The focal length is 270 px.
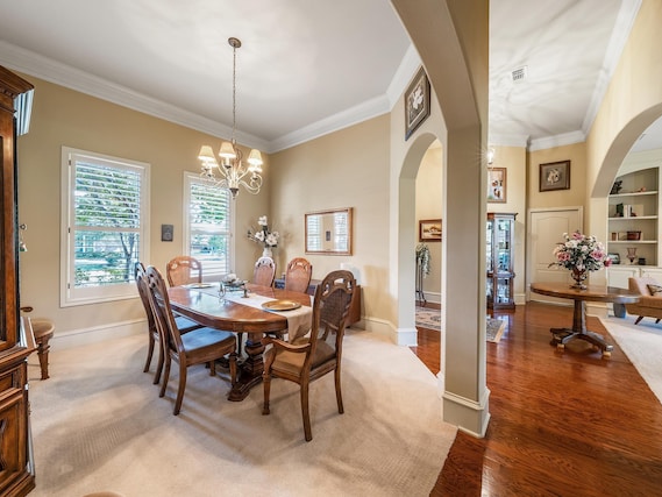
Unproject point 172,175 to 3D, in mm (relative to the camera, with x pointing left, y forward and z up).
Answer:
(2307, 4164, 1080)

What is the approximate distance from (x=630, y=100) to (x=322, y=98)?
340 centimetres

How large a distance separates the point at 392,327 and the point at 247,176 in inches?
147

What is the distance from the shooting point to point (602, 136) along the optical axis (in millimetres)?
3790

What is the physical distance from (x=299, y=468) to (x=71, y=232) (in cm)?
369

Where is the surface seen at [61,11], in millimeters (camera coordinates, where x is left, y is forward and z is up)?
(2313, 2489, 2047)

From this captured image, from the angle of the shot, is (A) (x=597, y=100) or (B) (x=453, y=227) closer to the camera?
(B) (x=453, y=227)

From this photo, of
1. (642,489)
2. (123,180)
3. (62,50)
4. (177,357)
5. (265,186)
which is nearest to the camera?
(642,489)

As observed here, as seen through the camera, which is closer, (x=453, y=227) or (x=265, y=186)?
(x=453, y=227)

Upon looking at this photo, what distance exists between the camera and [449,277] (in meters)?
1.93

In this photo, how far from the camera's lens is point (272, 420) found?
1994 millimetres

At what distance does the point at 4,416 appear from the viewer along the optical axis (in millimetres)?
1337

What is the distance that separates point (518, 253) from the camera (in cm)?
562

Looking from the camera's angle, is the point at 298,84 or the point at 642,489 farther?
the point at 298,84

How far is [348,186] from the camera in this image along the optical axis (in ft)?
13.7

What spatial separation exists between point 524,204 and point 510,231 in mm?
891

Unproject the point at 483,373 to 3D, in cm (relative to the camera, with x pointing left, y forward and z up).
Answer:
(-107, 186, -87)

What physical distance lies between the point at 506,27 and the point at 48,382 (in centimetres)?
538

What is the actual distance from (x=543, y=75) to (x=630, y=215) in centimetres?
381

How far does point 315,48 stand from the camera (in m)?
2.80

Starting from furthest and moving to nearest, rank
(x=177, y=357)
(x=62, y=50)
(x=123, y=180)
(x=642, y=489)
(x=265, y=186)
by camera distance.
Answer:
(x=265, y=186)
(x=123, y=180)
(x=62, y=50)
(x=177, y=357)
(x=642, y=489)

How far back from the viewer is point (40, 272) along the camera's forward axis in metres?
3.21

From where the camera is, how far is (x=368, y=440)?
69.8 inches
